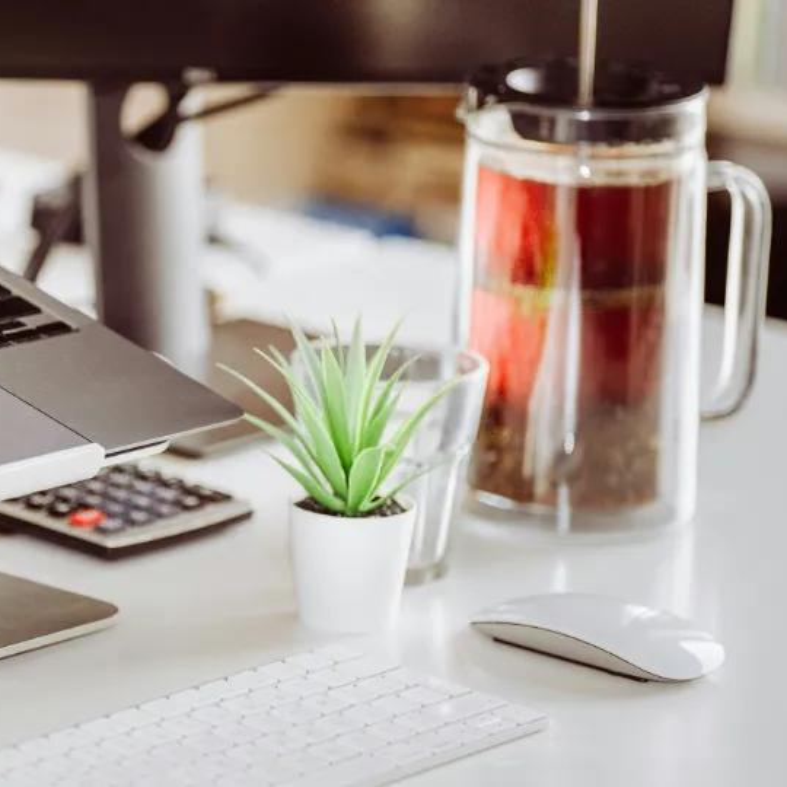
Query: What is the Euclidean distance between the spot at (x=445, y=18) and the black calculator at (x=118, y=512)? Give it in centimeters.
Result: Approx. 28.6 centimeters
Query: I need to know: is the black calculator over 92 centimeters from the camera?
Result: Yes
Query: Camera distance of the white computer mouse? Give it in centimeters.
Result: Approx. 108.8 centimeters
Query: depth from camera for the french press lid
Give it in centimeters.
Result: Approx. 119.7 centimeters
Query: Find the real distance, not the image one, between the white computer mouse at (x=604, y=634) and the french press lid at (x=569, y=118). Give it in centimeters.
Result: Approx. 23.7 centimeters
